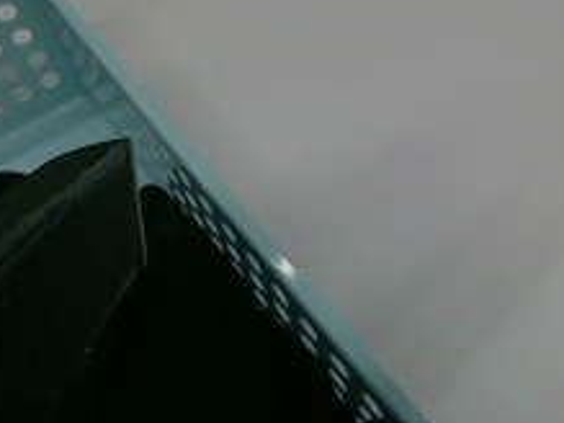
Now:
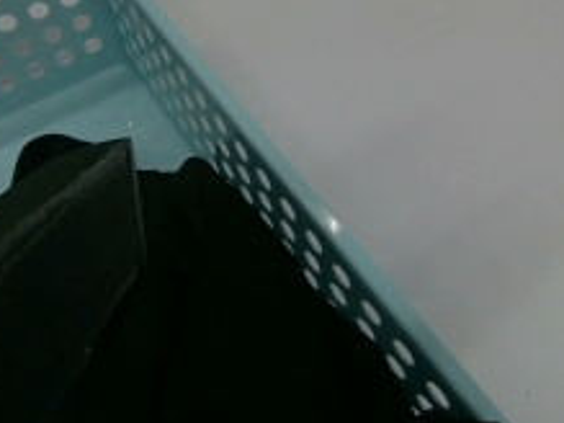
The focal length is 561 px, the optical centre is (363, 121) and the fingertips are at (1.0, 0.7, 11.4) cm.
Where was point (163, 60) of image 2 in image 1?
[111, 93]
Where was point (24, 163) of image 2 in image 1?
out of view
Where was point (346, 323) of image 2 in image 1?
[294, 340]
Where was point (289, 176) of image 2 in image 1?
[228, 202]
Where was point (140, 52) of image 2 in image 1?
[93, 85]
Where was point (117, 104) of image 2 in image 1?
[76, 137]
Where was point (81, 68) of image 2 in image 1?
[40, 103]
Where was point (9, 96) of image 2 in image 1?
out of view
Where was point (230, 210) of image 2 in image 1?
[181, 235]
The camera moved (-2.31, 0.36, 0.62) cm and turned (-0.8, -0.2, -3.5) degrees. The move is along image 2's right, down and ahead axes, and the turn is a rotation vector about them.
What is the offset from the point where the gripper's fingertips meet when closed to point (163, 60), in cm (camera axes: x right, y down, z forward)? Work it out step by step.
Same point in image 1: (111, 93)
Lens distortion: small
Corrected for the turn = (111, 93) rotated by (0.8, 0.2, 3.5) degrees = (116, 70)
Parallax in x = 116 - 163 = -47 px
Pixels from centre = 116 - 363 = -247 px
Depth = (focal length × move right - pixels from centre × move ahead) / parallax = (561 × (-2.31) - (-247) × 0.62) / (-47) = (-1295.91 - (-153.14)) / (-47) = -1142.77 / (-47) = 24.3 cm
Right of the camera = (x - centre x) × depth / focal length = (163 - 363) × 24.3 / 561 = -8.7 cm
Down from the camera = (y - centre y) × depth / focal length = (60 - 121) × 24.3 / 561 = -2.6 cm
Offset = (right, down, depth) - fingertips = (-8.7, -2.6, 24.3) - (1.0, 0.7, 11.4) = (-9.7, -3.3, 12.9) cm
Between the fingers? no
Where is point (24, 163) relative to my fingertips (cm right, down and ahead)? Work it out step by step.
Same point in image 1: out of view, so can't triangulate
Estimated depth ≈ 21.7 cm
Right of the camera = (x - centre x) × depth / focal length = (24 - 363) × 21.7 / 561 = -13.1 cm
Down from the camera = (y - centre y) × depth / focal length = (163 - 121) × 21.7 / 561 = 1.6 cm
Offset = (right, down, depth) - fingertips = (-13.1, 1.6, 21.7) - (1.0, 0.7, 11.4) = (-14.1, 0.9, 10.3) cm
Between the fingers? no
